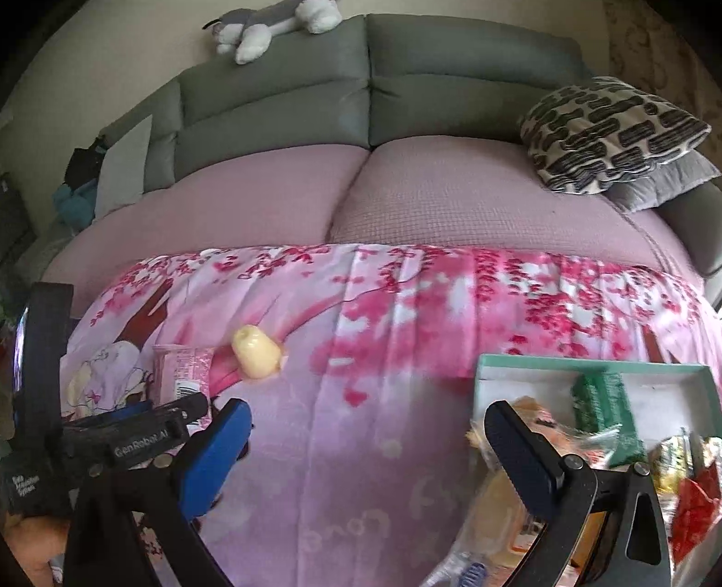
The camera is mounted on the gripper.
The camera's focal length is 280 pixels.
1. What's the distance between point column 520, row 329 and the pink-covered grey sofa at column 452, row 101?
Approx. 0.742 m
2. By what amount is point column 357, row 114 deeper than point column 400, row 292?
Approx. 0.484 m
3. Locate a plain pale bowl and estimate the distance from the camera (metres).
Not visible
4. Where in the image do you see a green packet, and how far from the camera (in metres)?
column 598, row 402, 0.129 m
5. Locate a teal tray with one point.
column 520, row 362
